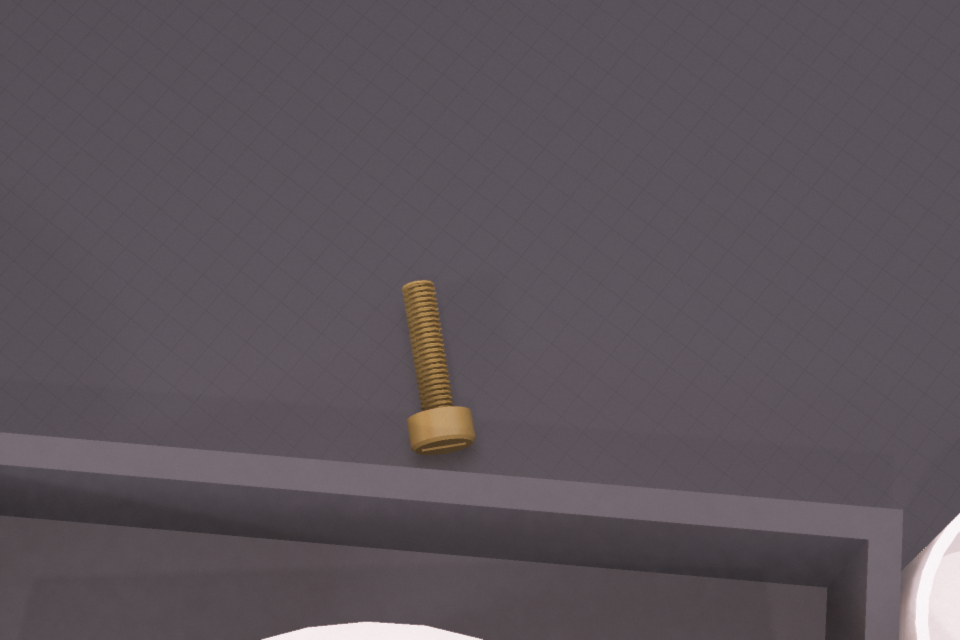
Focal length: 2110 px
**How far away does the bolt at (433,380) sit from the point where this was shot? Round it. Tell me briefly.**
61 cm, roughly.

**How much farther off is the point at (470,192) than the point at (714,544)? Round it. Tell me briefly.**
Something like 8 cm.

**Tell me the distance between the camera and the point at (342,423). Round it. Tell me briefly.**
Looks like 62 cm.

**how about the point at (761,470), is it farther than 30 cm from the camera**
Yes

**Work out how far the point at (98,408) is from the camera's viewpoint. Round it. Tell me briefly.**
63 cm.

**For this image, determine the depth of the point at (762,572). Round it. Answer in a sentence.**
It's 59 cm away.

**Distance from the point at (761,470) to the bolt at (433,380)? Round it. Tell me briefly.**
Looks like 10 cm.

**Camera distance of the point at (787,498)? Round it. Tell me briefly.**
Depth: 62 cm.

